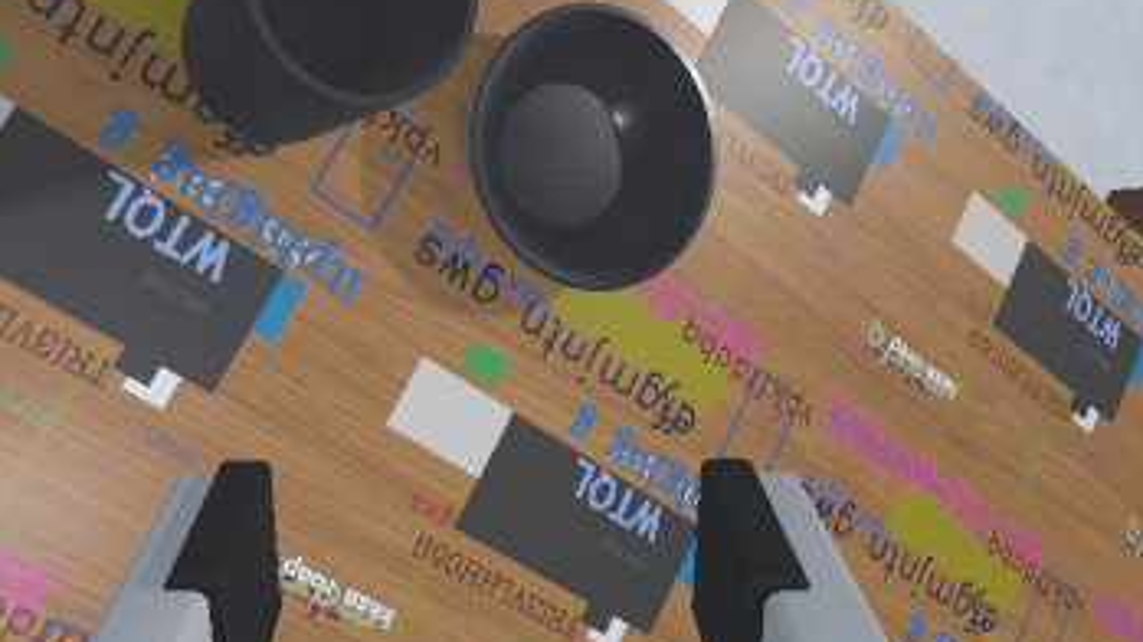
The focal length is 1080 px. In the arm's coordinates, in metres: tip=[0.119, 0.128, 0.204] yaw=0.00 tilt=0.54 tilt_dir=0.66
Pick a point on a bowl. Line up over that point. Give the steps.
Bowl: at (594, 145)
Where the gripper would land: (184, 378)
Error right in the image ≈ 0.171 m
Error up in the image ≈ 0.091 m
Image right, in the arm's axes = (cos(yaw), sin(yaw)) = (cos(0.00), sin(0.00)) = (1.000, 0.000)
Image up, in the arm's axes = (-sin(yaw), cos(yaw)) = (0.000, 1.000)
Move = error right × image right + error up × image up = 0.171 × (1.000, 0.000) + 0.091 × (0.000, 1.000) = (0.171, 0.091) m
Goal = tip + move = (0.119, 0.128) + (0.171, 0.091) = (0.290, 0.219) m
Length of the move = √(0.171² + 0.091²) = 0.194 m
Lined up before moving (within 0.02 m)? 0.194 ≥ 0.02, so no
